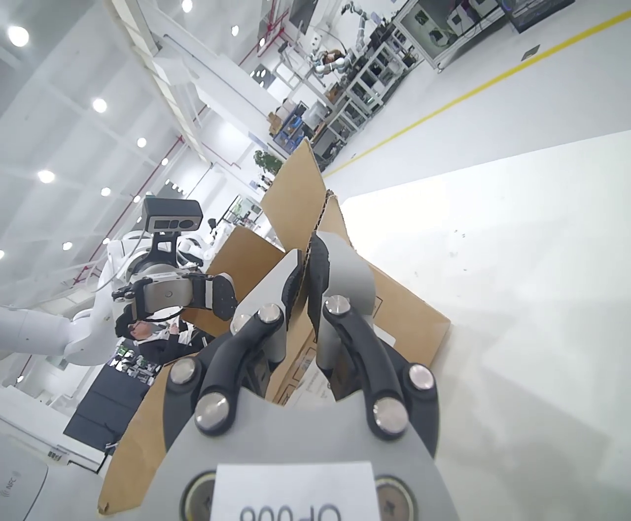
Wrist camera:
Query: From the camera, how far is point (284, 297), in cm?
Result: 9.7 cm
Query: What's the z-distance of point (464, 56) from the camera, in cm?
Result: 244.7 cm
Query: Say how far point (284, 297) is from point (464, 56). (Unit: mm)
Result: 3741 mm
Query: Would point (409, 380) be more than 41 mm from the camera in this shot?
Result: Yes
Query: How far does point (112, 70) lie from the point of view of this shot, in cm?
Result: 323.8 cm
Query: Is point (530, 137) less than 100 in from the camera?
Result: Yes
